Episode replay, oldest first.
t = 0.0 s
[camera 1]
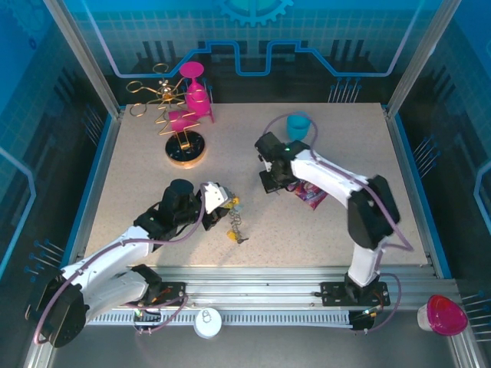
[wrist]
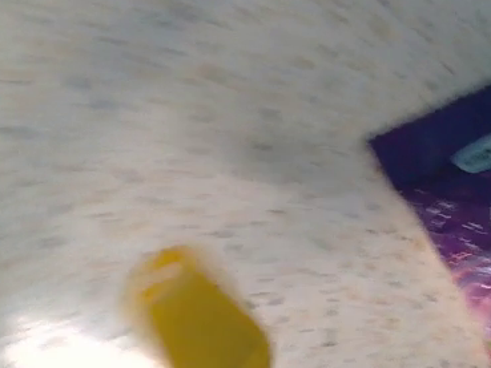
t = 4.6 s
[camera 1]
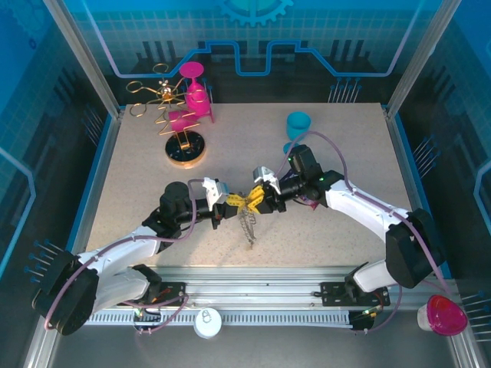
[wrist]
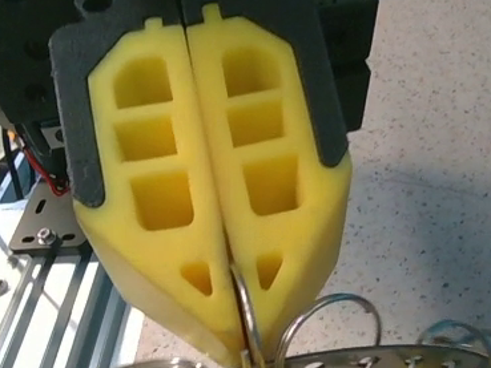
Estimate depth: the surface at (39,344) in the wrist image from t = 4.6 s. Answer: 33.8 centimetres
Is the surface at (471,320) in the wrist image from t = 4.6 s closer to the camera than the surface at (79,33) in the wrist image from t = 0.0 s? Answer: No
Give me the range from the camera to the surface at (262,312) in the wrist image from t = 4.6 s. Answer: 8.6 centimetres
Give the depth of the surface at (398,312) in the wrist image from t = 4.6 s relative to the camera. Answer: 30.4 centimetres
